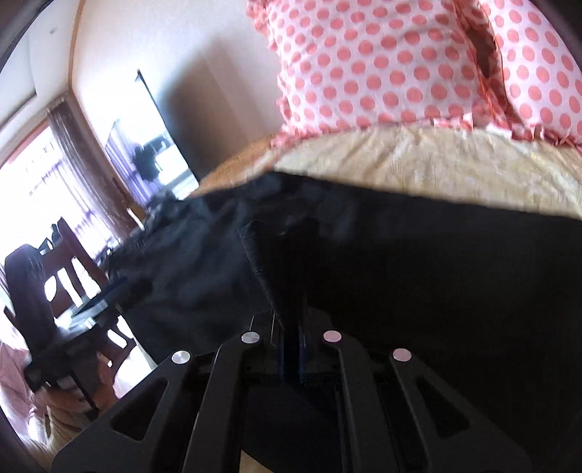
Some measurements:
Which is further into the scene, pixel (199, 94) or pixel (239, 77)?
A) pixel (239, 77)
B) pixel (199, 94)
B) pixel (199, 94)
Which is further into the scene, pixel (462, 139) or pixel (247, 85)?
A) pixel (462, 139)
B) pixel (247, 85)
B) pixel (247, 85)
Which is further into the scene, pixel (222, 290) or pixel (397, 247)?
A) pixel (222, 290)
B) pixel (397, 247)
A) pixel (222, 290)
Can you tell how far pixel (159, 345) is from the camera?
A) 1.2 inches
B) 2.0 inches
C) 6.0 inches
D) 3.5 inches
C) 6.0 inches
Can you estimate how far pixel (199, 94) is from pixel (462, 139)?
A) 17.4 inches
B) 33.8 inches
C) 65.6 inches
B) 33.8 inches
Length of the straight line joining pixel (397, 247) and pixel (159, 345)?
A) 3.9 inches
B) 8.1 inches
B) 8.1 inches
how far apart pixel (222, 290) and pixel (239, 77)
A) 41.0 inches
B) 26.8 inches
C) 62.9 inches
D) 17.5 inches
B) 26.8 inches
